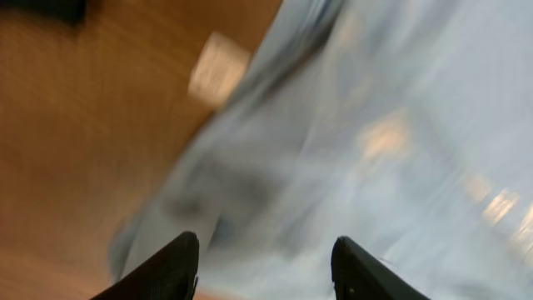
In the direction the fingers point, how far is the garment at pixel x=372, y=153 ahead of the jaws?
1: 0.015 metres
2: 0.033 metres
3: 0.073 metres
3
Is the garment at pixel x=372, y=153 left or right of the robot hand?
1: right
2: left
1
